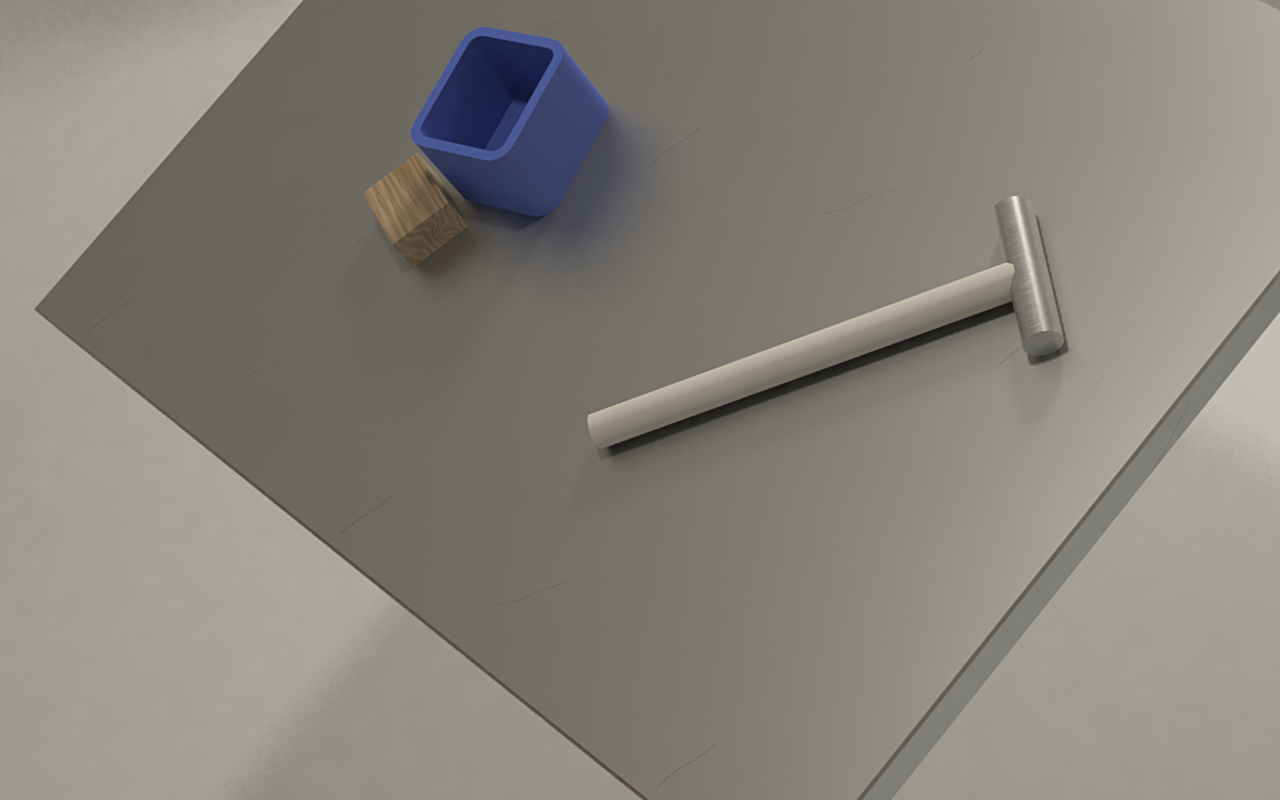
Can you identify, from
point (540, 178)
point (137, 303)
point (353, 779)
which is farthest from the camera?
point (353, 779)

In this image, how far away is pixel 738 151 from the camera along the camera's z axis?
2.00m

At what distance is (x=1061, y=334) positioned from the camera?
5.840 ft

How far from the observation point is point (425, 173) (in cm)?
208.2

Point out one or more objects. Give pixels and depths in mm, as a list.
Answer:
- block (415, 209): 2068 mm
- hammer (865, 334): 1839 mm

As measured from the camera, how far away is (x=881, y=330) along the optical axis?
183.6cm

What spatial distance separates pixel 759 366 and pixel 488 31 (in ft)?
1.22

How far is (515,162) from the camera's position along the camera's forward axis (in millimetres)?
2005

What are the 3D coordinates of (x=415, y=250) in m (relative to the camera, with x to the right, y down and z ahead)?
(-0.165, -0.110, 2.074)

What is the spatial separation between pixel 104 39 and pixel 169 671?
3.236 ft

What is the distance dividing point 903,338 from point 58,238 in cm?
190.1

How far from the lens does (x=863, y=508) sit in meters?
1.80

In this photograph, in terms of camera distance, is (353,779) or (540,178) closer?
(540,178)

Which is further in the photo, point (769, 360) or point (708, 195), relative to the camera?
point (708, 195)

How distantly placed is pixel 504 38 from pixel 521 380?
260mm

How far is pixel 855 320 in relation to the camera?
1846 mm

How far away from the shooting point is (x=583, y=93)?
2.04 metres

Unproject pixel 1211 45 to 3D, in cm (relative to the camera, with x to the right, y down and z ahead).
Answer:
(37.7, -23.4, 186.0)
